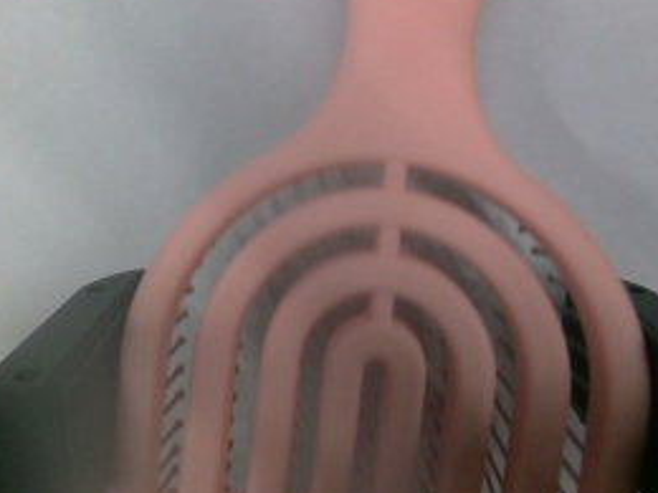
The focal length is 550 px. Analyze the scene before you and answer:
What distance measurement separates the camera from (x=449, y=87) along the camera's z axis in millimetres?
73

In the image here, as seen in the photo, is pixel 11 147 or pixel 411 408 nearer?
pixel 411 408

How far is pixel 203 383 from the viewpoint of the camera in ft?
0.234

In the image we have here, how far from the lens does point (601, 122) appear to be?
0.105 m

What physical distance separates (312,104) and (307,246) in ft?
0.147

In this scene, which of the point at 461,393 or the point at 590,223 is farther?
the point at 590,223

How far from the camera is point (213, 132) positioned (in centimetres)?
11.1

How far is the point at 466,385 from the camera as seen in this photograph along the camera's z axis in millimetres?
70

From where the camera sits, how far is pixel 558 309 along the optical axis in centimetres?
7.5

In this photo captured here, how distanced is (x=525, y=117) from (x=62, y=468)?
0.095 m

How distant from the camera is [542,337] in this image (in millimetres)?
71

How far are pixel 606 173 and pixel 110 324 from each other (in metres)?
0.092

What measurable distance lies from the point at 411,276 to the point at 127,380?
0.041m

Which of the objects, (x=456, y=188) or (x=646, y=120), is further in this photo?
(x=646, y=120)

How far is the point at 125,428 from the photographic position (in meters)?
0.074

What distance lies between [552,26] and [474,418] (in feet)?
0.243

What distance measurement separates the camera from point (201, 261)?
0.076 meters

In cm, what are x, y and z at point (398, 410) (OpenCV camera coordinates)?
(0.9, 2.1, 7.1)

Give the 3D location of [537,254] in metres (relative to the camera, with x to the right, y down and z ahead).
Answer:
(0.028, 0.001, 0.074)

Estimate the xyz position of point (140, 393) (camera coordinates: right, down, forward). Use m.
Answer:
(-0.026, 0.020, 0.074)
